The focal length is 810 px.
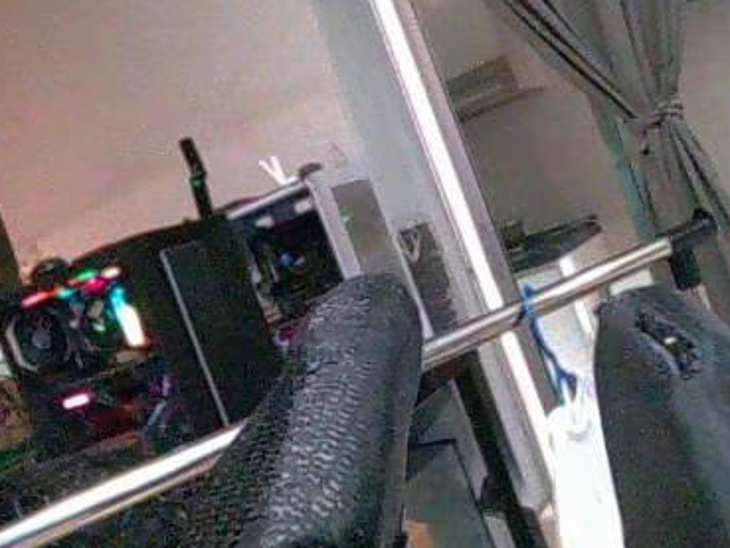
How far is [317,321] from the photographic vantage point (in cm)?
8.7

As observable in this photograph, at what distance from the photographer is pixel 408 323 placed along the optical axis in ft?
0.305

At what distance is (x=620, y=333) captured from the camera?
85mm

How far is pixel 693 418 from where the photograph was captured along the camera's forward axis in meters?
0.068

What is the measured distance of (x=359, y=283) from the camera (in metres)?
0.098

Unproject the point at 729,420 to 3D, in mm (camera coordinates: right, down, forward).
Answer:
(31, 13, 66)

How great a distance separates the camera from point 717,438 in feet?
0.213

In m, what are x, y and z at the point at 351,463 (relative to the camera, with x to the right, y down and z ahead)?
(-0.001, 0.015, 0.066)

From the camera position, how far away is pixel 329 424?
2.68 inches

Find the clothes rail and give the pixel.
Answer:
(198, 461)

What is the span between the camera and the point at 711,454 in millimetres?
64
